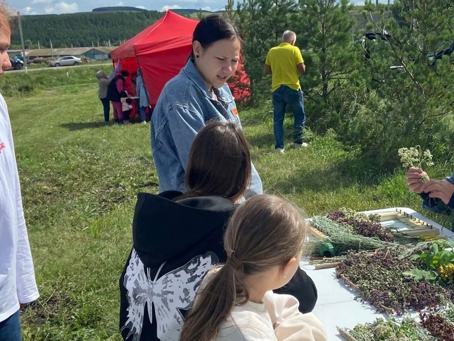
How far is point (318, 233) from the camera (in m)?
2.699
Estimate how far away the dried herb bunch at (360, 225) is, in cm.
275.8
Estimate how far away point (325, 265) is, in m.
2.396
